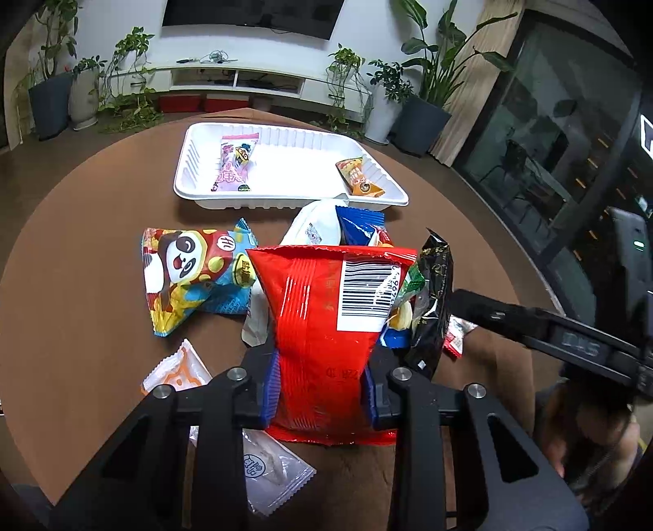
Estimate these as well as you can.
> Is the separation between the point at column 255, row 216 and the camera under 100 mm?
nope
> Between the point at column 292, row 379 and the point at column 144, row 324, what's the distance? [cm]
14.4 cm
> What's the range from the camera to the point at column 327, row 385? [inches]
3.5 in
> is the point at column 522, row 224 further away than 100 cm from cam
yep
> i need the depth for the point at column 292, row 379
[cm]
9.1 cm
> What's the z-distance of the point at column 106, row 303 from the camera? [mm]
151 mm
